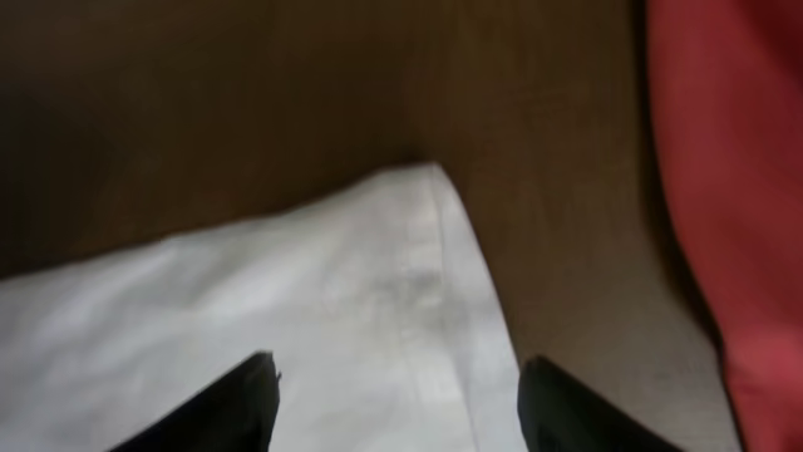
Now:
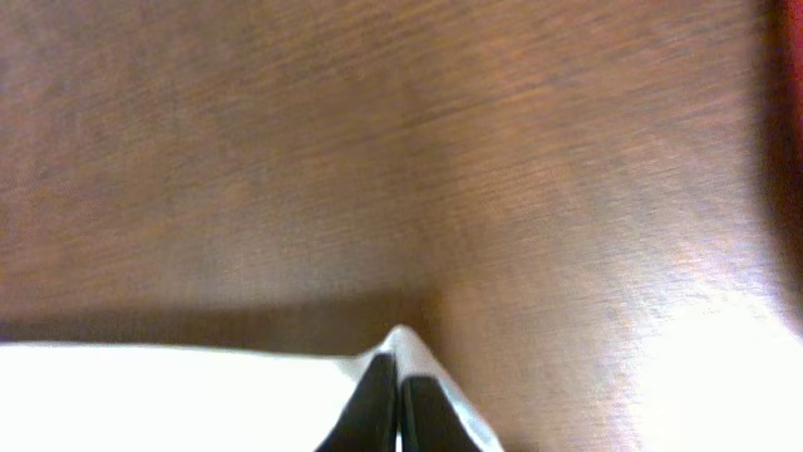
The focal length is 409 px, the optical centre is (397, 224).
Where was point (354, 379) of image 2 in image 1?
[394, 323]
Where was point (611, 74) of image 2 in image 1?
[566, 140]
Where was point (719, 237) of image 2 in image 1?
[625, 237]
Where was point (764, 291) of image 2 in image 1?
[651, 271]
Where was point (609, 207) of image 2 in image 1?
[563, 215]
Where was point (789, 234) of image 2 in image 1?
[662, 237]
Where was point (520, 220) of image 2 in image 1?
[511, 220]
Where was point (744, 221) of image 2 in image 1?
[638, 228]
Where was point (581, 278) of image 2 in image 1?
[546, 258]
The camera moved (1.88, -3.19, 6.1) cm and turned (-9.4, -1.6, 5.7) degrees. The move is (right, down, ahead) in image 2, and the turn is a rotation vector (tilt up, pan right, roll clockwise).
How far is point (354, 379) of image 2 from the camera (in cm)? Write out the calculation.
Same point in image 1: (394, 323)
Lens distortion: small
Without the rotation = (394, 323) rotated by (9.4, 1.6, -5.7) degrees = (412, 253)
Shift in y = 253 − 379 = -126 px
Pixels from centre = 253 − 224 = 29 px
Depth = (focal length × move down − pixels from centre × move ahead) ÷ shift = (409 × (-3.19) − 29 × 6.1) ÷ (-126) = (-1304.71 − 176.9) ÷ (-126) = -1481.61 ÷ (-126) = 11.8 cm
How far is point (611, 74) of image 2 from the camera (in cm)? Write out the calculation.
Same point in image 1: (566, 140)
Lens distortion: small
Without the rotation = (566, 140) rotated by (9.4, 1.6, -5.7) degrees = (576, 47)
Shift in x = 576 − 611 = -35 px
Pixels from centre = 576 − 397 = 179 px
Depth = (focal length × move right − pixels from centre × move ahead) ÷ shift = (409 × 1.88 − 179 × 6.1) ÷ (-35) = (768.92 − 1091.9) ÷ (-35) = -322.98 ÷ (-35) = 9.2 cm
